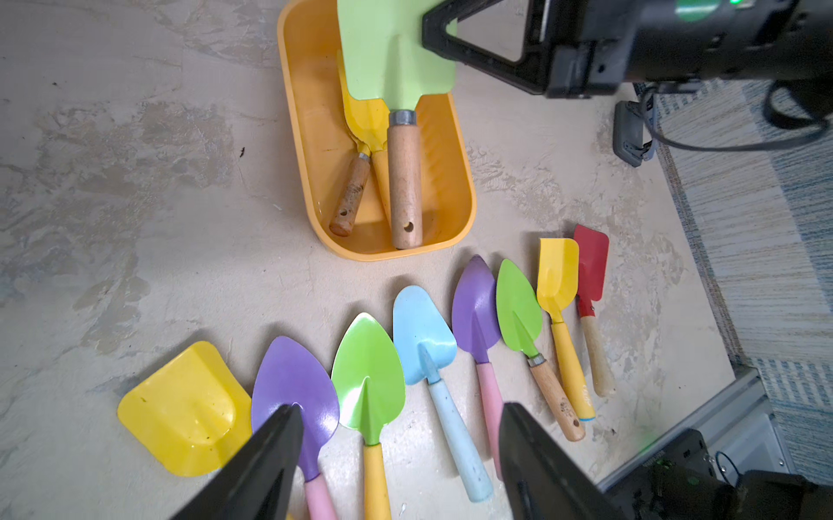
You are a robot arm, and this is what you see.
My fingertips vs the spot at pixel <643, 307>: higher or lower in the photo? lower
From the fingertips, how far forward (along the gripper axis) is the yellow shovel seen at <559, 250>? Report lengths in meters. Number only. 0.270
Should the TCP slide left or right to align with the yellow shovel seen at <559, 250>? right
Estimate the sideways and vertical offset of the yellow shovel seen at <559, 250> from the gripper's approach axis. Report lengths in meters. 0.201 to the right, 0.077 down
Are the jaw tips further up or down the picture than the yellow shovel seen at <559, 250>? down
